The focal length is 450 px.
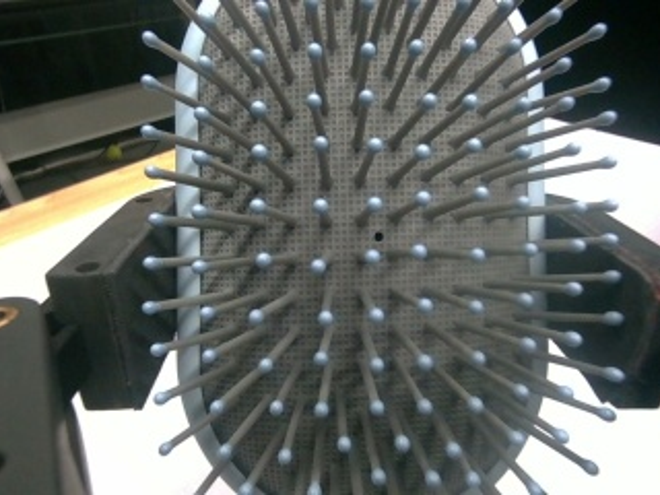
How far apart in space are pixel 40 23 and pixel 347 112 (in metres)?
1.73

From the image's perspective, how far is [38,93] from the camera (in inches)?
57.72

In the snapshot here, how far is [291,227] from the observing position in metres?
0.09

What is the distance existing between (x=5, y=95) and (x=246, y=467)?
1730mm

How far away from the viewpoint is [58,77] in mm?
1489

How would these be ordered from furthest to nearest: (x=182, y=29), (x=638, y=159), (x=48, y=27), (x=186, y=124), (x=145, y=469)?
(x=182, y=29), (x=48, y=27), (x=638, y=159), (x=145, y=469), (x=186, y=124)

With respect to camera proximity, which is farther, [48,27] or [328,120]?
[48,27]

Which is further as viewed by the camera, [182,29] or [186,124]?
[182,29]

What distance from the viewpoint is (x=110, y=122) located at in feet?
5.39

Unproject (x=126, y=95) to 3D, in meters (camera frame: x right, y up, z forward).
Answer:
(-0.744, 0.556, 1.646)

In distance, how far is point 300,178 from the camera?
3.52 inches

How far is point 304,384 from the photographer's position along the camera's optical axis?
3.52 inches

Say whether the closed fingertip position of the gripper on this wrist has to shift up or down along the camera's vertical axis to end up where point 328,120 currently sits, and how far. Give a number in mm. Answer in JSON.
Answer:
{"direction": "up", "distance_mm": 21}

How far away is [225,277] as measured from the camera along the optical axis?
88 millimetres

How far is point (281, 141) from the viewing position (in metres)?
0.09

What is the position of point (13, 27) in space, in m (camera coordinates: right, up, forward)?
(-0.951, 0.660, 1.351)

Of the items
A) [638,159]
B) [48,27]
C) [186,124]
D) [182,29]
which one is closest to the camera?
[186,124]

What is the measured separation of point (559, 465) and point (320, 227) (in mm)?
187

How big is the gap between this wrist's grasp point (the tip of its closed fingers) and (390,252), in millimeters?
21

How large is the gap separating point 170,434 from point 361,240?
0.590ft

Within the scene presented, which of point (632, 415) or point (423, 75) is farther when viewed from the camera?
point (632, 415)

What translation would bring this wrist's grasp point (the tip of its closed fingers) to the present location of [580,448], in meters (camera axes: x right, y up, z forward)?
(0.112, -0.100, 0.101)

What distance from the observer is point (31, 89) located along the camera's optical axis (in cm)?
144.8

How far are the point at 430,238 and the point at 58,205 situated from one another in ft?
1.38

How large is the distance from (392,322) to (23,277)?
32.0 centimetres

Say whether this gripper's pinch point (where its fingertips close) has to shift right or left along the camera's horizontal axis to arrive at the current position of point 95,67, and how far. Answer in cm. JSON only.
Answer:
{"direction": "left", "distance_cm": 81.7}

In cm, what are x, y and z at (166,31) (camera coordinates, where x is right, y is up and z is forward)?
(-60.9, 80.1, 166.6)
